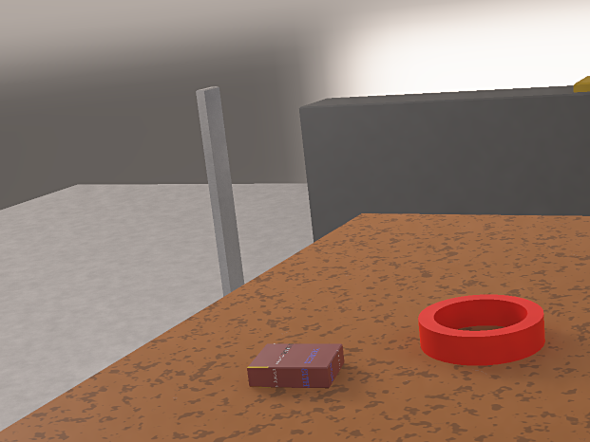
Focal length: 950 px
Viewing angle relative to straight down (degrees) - 77°
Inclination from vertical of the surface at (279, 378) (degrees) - 0°
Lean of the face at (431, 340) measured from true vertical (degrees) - 0°
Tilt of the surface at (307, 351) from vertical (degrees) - 90°
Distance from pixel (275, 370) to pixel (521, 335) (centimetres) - 19.3 cm
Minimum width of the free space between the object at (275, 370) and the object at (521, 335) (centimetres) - 6.6 cm
